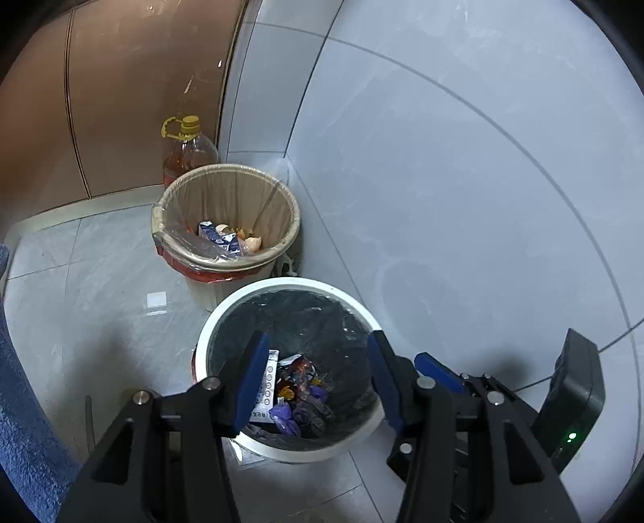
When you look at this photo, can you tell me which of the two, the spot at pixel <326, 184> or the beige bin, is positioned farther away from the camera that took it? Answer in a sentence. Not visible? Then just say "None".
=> The beige bin is farther.
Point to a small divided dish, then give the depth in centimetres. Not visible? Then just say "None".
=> None
